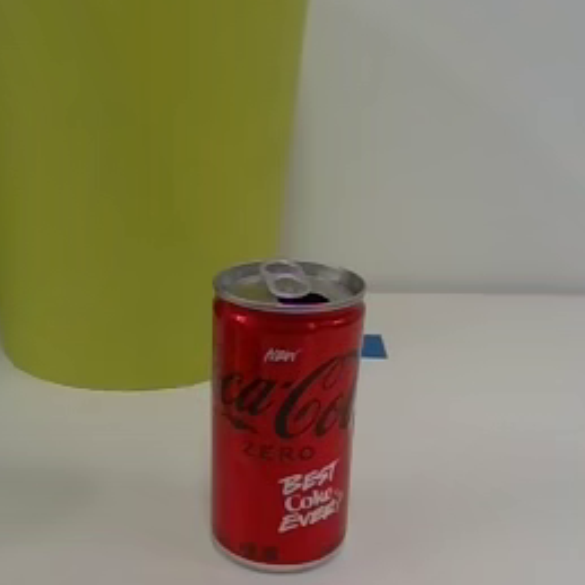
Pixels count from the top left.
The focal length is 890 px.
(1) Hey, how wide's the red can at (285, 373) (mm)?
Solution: 47 millimeters wide.
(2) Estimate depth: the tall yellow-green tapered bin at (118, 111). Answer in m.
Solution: 0.398 meters from the camera.
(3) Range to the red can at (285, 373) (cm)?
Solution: Roughly 28.7 centimeters from the viewpoint.
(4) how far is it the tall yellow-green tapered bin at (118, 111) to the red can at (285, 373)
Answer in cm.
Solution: Best guess: 17.9 centimeters.
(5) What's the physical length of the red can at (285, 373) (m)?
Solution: Estimated 0.110 meters.
